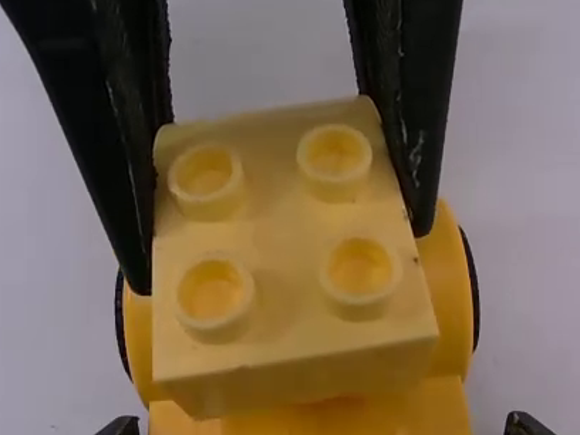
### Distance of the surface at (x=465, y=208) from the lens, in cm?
13.0 cm.

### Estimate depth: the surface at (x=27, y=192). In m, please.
0.142 m.

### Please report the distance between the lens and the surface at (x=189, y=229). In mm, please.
77 mm.

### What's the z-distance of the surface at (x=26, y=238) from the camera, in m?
0.134 m.

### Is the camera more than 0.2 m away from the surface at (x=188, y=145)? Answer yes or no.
No.

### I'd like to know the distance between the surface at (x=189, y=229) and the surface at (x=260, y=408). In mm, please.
27 mm.

